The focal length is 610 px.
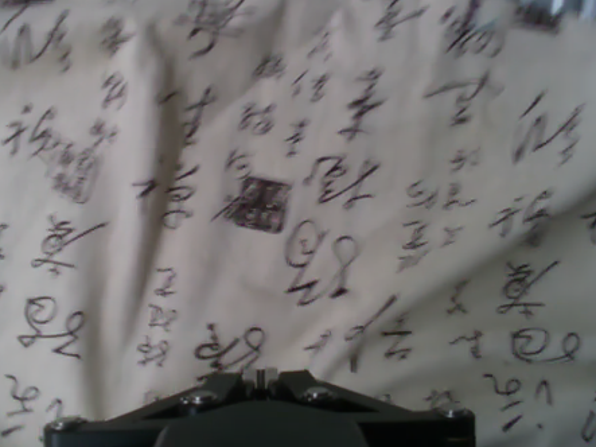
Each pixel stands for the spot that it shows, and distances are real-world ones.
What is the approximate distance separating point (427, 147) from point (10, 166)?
244 millimetres

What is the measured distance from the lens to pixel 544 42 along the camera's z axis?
370mm

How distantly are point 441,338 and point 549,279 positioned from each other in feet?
0.241

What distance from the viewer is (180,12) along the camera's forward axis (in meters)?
0.352

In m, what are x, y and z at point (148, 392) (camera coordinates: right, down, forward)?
(-0.086, 0.097, 0.349)

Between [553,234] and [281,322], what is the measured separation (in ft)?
0.557

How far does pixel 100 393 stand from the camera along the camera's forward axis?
1.138ft

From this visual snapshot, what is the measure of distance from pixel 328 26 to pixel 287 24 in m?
0.025

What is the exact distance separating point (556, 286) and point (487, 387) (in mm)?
72

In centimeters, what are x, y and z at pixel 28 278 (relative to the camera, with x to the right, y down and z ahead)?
(-15.5, 3.1, 34.5)

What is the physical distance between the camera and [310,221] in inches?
14.14

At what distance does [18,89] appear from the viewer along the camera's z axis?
0.346 meters

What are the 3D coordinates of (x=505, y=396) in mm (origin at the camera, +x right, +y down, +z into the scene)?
(122, 102, 367)

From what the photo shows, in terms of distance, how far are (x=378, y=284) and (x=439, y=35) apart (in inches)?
5.98

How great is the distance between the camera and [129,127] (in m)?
0.350

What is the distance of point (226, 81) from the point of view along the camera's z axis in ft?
1.164

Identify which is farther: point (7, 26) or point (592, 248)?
point (592, 248)

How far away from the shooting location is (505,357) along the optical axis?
367 mm

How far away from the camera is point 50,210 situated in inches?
13.64
